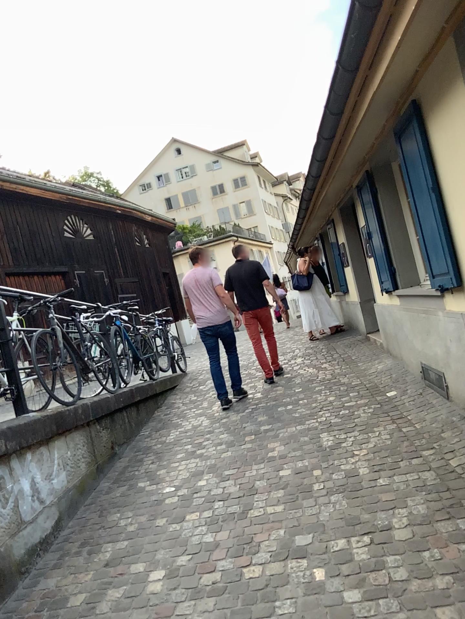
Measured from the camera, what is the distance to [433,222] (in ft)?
11.5

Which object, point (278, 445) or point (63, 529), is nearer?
point (63, 529)

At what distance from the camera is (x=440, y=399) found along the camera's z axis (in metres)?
4.40

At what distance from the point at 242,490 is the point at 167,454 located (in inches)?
49.8

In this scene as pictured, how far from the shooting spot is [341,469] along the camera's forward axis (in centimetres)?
348

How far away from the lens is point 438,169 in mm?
3205

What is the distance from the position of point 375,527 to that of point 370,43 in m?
2.64

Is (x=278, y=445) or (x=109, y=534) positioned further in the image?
(x=278, y=445)

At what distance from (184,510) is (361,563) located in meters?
1.37

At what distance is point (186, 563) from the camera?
2797mm

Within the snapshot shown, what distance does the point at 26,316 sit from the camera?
13.6 ft

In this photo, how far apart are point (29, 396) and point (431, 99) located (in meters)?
3.42

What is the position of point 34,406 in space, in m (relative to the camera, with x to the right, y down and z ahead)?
(-1.47, 0.73, 3.81)

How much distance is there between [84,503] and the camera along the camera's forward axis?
12.8ft

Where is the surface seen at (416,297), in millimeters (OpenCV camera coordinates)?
(1546, -87, 4352)

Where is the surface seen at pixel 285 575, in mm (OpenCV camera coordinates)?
(254, 1299, 2498)

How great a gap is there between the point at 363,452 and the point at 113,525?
179 centimetres

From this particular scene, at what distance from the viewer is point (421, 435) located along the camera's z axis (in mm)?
3727

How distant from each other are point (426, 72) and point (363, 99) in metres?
0.59

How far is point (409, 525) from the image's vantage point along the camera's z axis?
2658mm
